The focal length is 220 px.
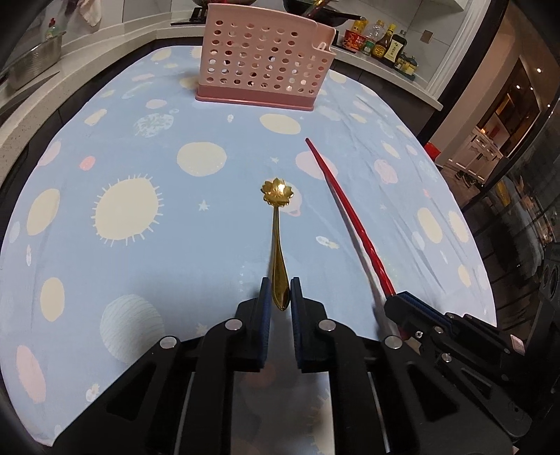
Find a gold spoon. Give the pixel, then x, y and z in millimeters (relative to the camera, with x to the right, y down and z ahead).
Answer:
[277,228], at (-3, 1, 170)

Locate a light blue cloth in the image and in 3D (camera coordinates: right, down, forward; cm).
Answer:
(140, 245), at (-10.1, 1.3, 13.1)

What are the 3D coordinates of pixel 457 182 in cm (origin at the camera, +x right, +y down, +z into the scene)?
(247.0, -61.6, 220.8)

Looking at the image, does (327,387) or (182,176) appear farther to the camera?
(182,176)

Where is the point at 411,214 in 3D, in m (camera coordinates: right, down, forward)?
(0.161, -0.015, 0.231)

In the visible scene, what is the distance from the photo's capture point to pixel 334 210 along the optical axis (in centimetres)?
19.7

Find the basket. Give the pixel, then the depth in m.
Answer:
[263, 67], 0.223 m

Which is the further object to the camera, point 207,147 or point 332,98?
point 332,98

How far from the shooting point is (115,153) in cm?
16.3

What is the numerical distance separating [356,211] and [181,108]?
0.245 metres

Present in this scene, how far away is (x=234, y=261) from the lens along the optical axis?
146 millimetres

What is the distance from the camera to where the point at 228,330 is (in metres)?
0.075

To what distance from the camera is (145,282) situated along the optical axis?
0.392 ft

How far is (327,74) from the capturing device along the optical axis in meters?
0.440

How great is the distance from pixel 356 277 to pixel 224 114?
0.236 m

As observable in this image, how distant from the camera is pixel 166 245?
137 mm

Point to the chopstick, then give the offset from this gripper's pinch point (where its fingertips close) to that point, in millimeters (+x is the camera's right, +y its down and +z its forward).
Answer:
(352,213), offset (68, -48, 63)

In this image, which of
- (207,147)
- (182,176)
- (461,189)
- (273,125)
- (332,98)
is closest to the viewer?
(182,176)

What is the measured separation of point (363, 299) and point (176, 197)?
171 mm

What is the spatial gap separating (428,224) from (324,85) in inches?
14.46

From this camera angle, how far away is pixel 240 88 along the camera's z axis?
245mm
